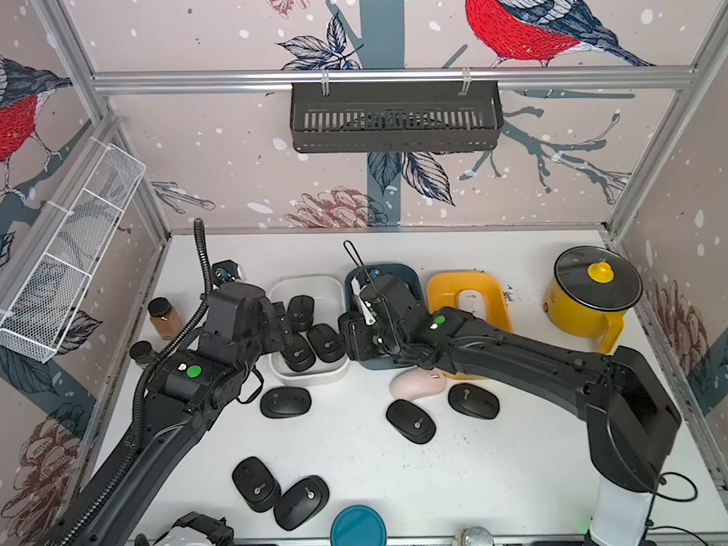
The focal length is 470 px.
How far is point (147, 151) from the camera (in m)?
1.095
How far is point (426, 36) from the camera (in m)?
0.913
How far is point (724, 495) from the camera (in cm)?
83.3
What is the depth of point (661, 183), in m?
1.109
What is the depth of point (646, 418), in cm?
50.7
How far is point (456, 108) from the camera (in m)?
0.961
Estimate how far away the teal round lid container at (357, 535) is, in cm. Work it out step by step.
Endpoints: (329, 529), (385, 541)
Real size ≈ 8.7 cm
Size in pixels = √((385 − 329)² + (541 − 529)²) = 57 px
Depth = focal length × real size / size in pixels = 470 × 8.7 / 57 = 71.7 cm
